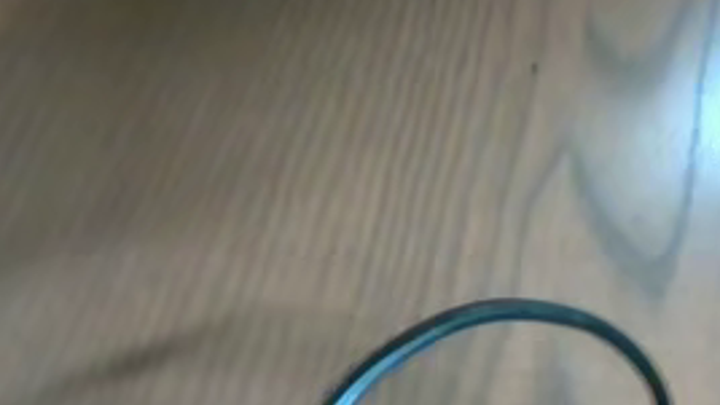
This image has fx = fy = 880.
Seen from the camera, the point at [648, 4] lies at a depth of 37.5 cm.
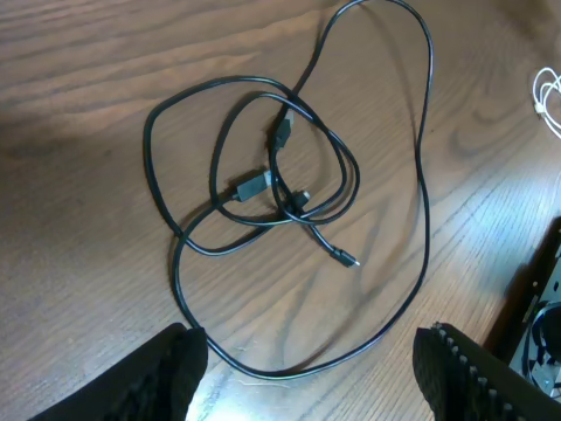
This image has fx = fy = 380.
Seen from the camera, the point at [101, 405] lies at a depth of 6.2 cm.
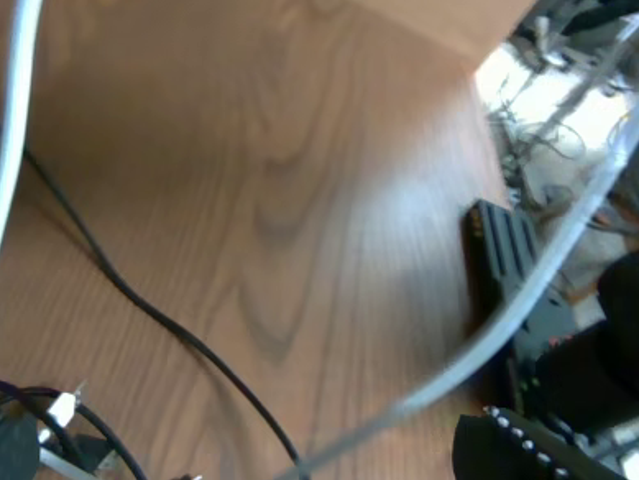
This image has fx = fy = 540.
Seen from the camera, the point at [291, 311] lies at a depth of 36.7 cm.
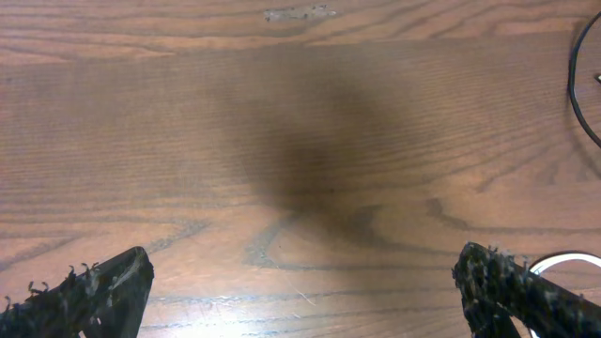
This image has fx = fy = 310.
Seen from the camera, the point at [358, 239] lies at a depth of 27.6 cm.
